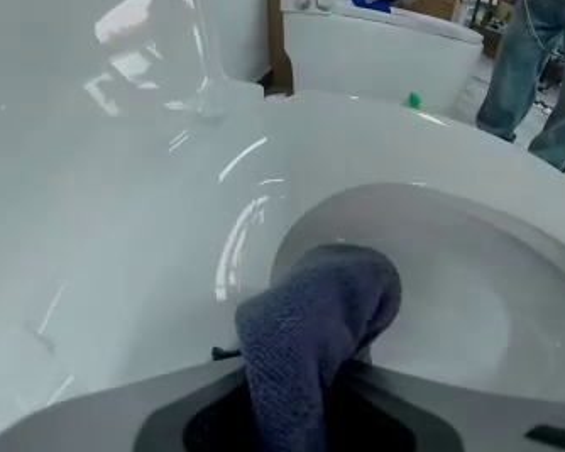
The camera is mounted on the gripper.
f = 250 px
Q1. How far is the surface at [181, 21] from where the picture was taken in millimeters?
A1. around 172 millimetres

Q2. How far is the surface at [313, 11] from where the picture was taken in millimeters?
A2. around 647 millimetres

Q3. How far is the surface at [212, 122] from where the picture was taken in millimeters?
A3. around 201 millimetres

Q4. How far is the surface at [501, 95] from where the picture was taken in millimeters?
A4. around 682 millimetres

